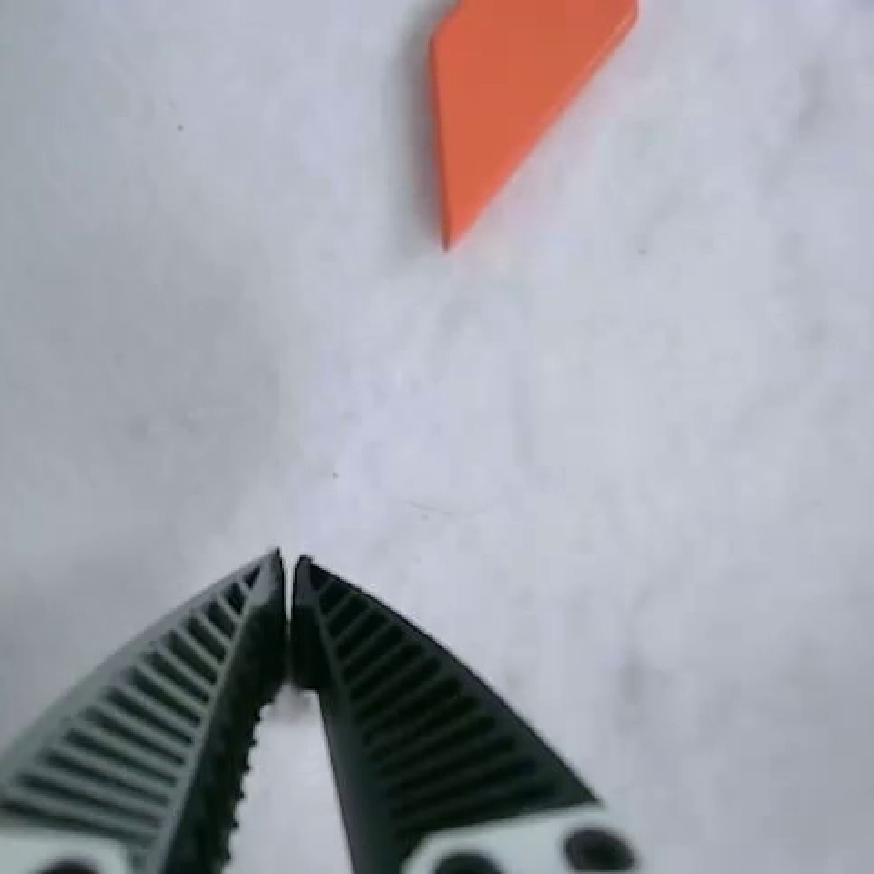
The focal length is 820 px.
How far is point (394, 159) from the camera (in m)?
0.147
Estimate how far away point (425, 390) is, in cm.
14.9
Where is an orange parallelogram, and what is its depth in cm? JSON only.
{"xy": [523, 91], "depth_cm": 13.5}
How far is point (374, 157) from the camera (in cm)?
14.8
